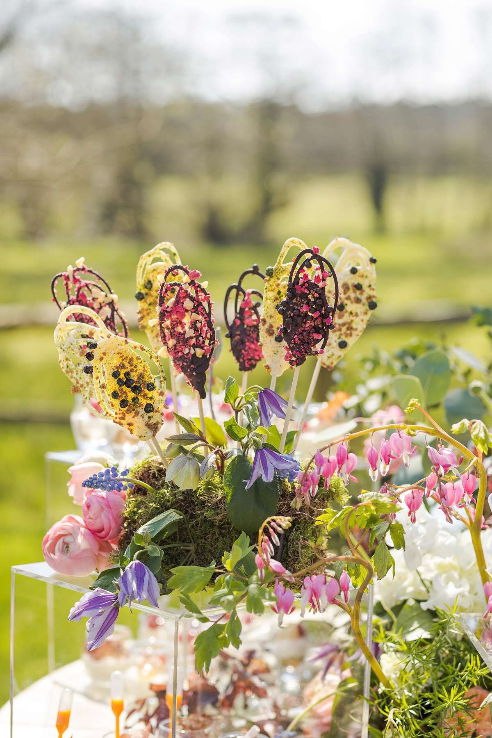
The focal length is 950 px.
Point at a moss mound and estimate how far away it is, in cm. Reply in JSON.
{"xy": [217, 516], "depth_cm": 64.6}
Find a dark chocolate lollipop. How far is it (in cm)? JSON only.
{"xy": [187, 324], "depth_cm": 63.5}
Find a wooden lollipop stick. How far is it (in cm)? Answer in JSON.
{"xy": [308, 402], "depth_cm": 68.4}
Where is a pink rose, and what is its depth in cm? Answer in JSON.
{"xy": [74, 547], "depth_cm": 66.4}
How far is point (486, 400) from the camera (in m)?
0.89
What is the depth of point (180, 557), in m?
0.65
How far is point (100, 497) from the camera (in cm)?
66.6
